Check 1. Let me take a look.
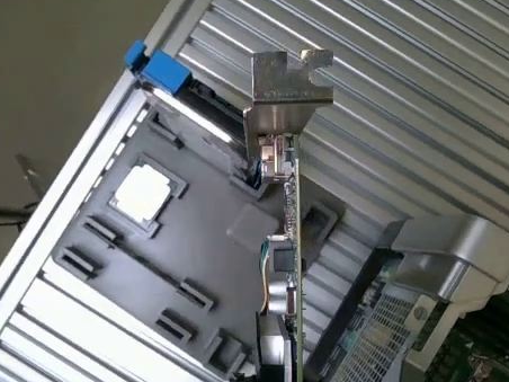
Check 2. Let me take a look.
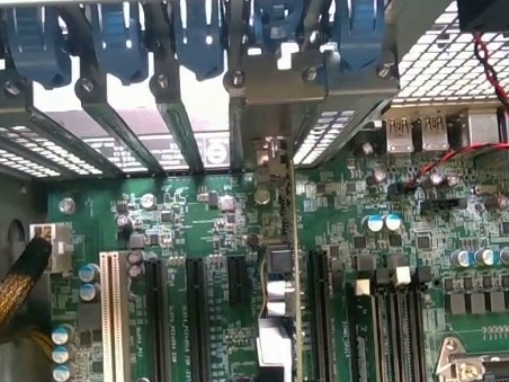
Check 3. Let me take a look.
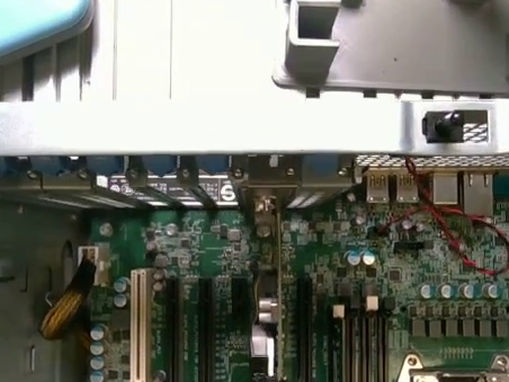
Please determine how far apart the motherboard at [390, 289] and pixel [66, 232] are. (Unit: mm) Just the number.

203

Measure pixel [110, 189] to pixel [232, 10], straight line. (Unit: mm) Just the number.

183

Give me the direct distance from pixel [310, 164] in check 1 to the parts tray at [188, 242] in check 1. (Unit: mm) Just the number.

145

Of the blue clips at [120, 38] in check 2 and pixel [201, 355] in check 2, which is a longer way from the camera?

pixel [201, 355] in check 2

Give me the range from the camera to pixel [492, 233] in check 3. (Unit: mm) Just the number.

283

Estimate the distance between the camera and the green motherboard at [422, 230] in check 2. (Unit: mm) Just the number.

232

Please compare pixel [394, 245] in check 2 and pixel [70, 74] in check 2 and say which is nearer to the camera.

pixel [70, 74] in check 2

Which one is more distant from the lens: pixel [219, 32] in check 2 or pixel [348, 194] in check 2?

pixel [348, 194] in check 2

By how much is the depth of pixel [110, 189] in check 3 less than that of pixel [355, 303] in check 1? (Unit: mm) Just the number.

227

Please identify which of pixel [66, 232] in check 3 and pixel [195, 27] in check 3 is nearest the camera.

pixel [66, 232] in check 3

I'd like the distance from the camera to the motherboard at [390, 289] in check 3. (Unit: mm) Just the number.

278

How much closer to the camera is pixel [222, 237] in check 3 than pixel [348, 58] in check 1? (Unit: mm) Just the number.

187

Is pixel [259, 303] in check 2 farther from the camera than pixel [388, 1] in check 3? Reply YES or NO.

NO

